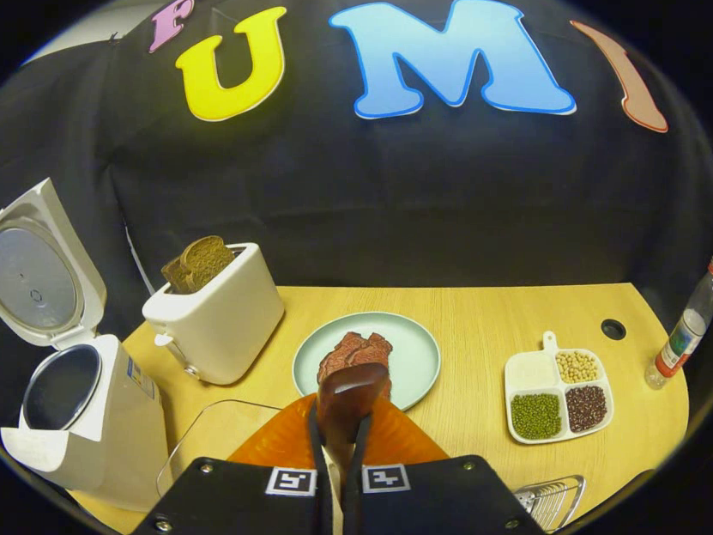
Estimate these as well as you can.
**Question:** am i right that pixel (x=282, y=374) is further from camera than pixel (x=200, y=132)
**Answer:** no

**Question:** Between pixel (x=538, y=305) and pixel (x=265, y=195), which is nearer the lens? Tell me briefly.
**Answer:** Pixel (x=538, y=305), I think.

**Question:** Pixel (x=492, y=402) vs pixel (x=196, y=161): is the first one nearer the camera?
**Answer:** yes

**Question:** Need depth of pixel (x=518, y=124) from the camera. Tell me briefly.
**Answer:** Estimated at 0.292 meters.

**Question:** How far does pixel (x=196, y=161) sit from pixel (x=538, y=305)? Tell me briefly.
**Answer:** Around 0.723 meters.

**Question:** Q: distance between pixel (x=518, y=124) and pixel (x=200, y=132)? Tell me briefly.
**Answer:** About 0.574 meters apart.

